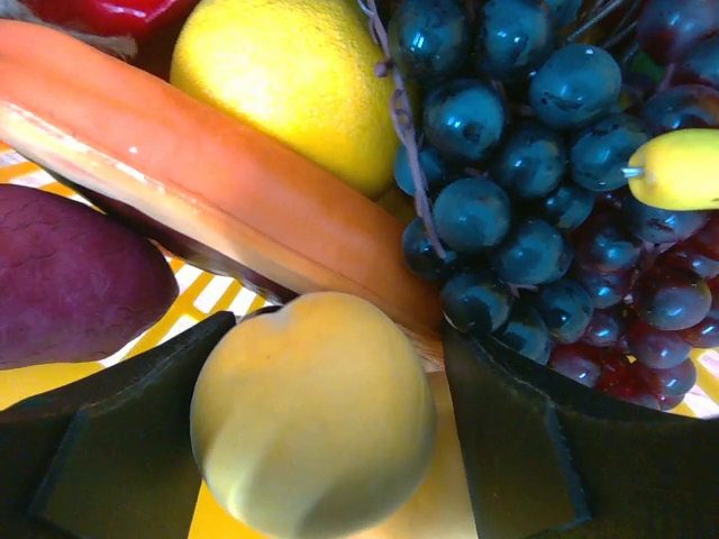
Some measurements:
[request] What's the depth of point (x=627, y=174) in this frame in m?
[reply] 0.086
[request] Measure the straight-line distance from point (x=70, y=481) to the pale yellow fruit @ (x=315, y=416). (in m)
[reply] 0.042
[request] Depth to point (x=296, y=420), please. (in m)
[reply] 0.088
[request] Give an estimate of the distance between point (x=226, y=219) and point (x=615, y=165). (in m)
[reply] 0.089
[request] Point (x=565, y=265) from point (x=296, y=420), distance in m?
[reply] 0.077
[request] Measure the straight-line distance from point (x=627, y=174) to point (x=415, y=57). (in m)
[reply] 0.051
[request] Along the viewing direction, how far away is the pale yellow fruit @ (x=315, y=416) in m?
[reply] 0.088
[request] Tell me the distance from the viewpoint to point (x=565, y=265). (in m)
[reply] 0.112
